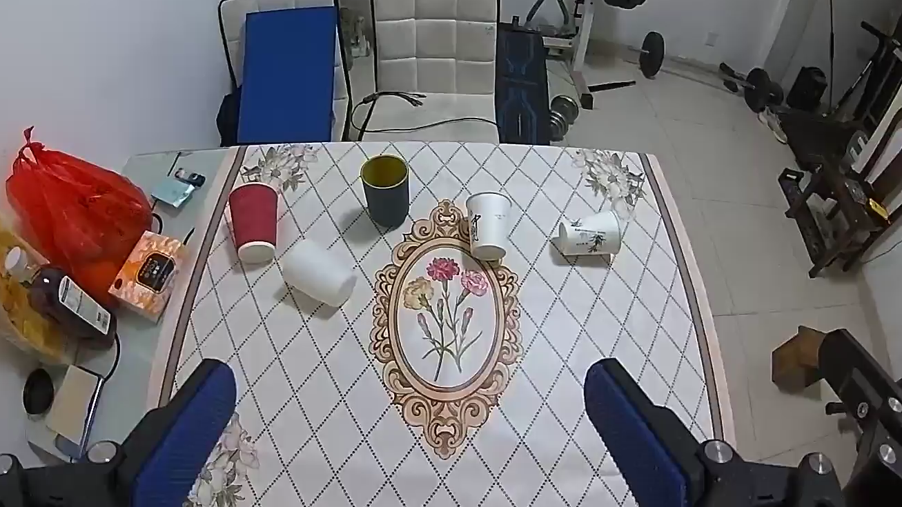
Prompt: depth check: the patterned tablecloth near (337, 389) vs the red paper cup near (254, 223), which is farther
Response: the red paper cup

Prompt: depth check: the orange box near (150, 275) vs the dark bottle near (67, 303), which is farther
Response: the orange box

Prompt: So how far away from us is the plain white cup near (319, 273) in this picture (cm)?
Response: 57.3 cm

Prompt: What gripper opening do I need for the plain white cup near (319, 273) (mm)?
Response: 69 mm

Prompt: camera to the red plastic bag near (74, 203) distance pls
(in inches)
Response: 21.3 in

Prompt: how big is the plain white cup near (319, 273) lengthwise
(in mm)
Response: 109 mm

